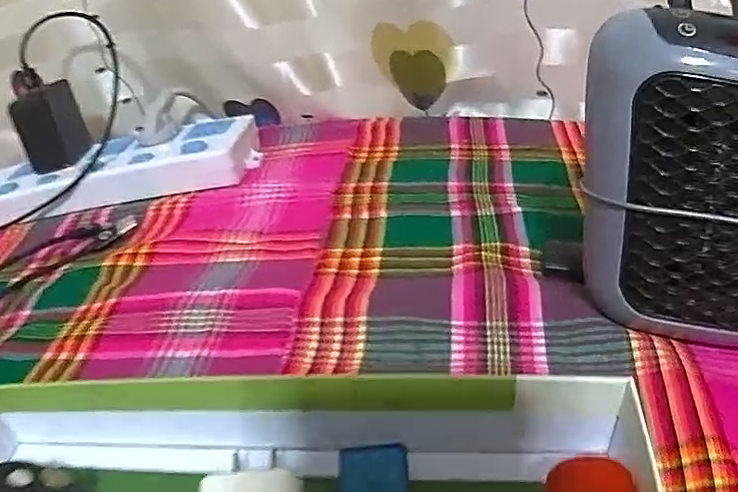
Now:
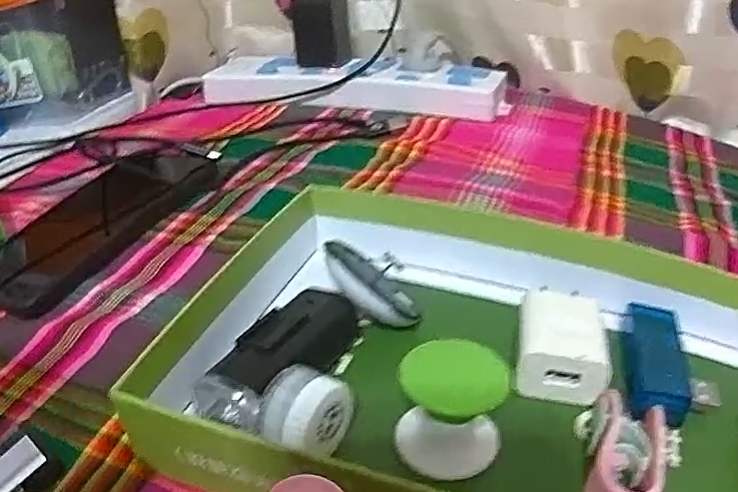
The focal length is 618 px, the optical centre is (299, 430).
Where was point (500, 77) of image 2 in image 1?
[243, 125]
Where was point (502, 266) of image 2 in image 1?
[202, 426]
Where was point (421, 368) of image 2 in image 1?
out of view
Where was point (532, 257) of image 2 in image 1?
[227, 413]
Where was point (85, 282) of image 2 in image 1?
out of view
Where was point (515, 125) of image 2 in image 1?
[262, 181]
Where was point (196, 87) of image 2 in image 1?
out of view
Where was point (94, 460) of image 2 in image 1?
out of view
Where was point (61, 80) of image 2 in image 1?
out of view
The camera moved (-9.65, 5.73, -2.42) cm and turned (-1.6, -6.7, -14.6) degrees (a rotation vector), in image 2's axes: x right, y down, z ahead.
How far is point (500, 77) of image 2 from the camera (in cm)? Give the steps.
In image 1: (243, 125)
Lens distortion: too large to triangulate
Depth by eye ~ 41.3 cm
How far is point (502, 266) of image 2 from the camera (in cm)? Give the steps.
In image 1: (202, 426)
Lens distortion: too large to triangulate
Depth by eye ~ 24.5 cm
